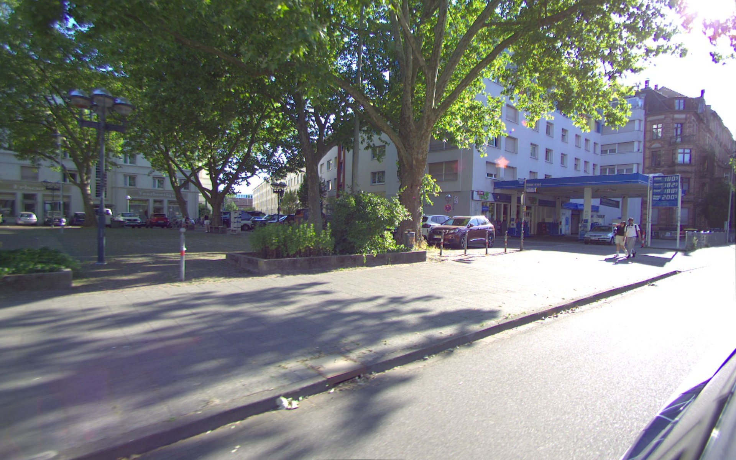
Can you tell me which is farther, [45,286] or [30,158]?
[30,158]

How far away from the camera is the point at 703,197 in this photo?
51.9 metres

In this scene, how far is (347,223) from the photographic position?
11302 mm

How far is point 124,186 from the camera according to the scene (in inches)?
2046

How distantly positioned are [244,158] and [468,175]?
19229 millimetres

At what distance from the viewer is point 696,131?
153ft

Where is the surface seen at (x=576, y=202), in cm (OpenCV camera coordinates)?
(2617, -276, 4673)

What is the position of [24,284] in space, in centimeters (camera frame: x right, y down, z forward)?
(-525, 88, 590)

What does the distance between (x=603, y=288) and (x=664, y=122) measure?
54.3m

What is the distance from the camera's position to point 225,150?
3482cm

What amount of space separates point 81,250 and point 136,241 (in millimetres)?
3565

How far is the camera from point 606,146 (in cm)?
5255

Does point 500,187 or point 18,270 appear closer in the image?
point 18,270

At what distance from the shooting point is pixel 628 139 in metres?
50.6

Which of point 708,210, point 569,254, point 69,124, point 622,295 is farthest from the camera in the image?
point 708,210

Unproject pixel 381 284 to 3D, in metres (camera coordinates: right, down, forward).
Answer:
(0.39, 1.17, 7.80)

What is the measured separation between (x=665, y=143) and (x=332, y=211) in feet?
181

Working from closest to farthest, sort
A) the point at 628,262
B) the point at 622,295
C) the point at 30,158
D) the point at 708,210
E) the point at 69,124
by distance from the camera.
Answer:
the point at 622,295, the point at 628,262, the point at 30,158, the point at 69,124, the point at 708,210

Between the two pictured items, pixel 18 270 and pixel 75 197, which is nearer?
pixel 18 270

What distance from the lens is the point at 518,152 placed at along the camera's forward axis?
122ft

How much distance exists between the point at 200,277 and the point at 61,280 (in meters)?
2.19

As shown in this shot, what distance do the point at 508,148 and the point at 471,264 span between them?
91.3 feet

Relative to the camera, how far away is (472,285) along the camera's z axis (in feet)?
26.9
